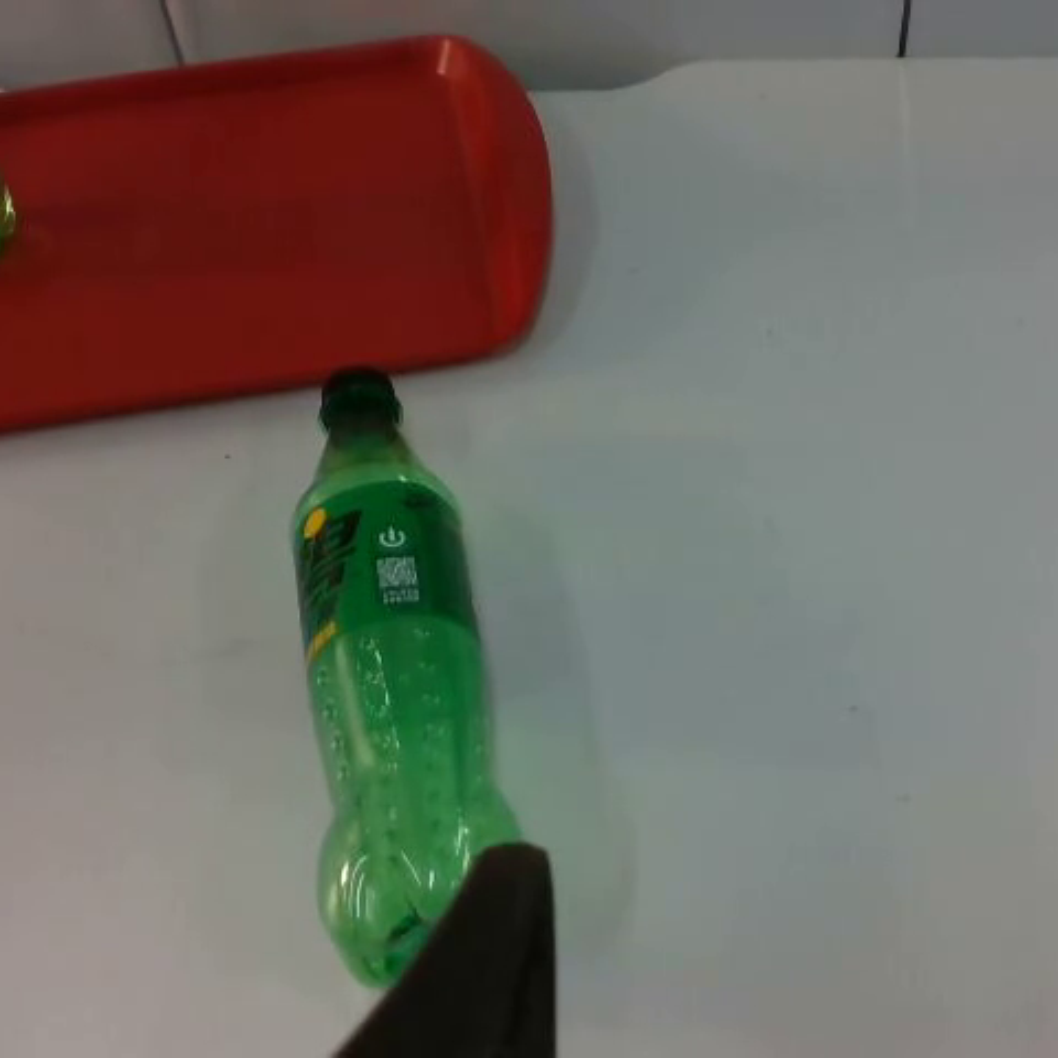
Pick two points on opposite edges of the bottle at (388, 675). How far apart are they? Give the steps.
Actual size ≈ 5.4 cm
Opposite edges: (309, 681), (481, 668)
Size in the image = √((481 − 309)² + (681 − 668)²) = 172 px
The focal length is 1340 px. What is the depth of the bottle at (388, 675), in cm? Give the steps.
Distance = focal length × actual size / size in the image = 1340 × 5.4 / 172 = 42.1 cm
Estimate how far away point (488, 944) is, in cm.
9.4
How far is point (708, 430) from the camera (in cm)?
55.1
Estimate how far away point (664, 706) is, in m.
0.468
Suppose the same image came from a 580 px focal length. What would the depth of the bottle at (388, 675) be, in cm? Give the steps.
Distance = focal length × actual size / size in the image = 580 × 5.4 / 172 = 18.2 cm
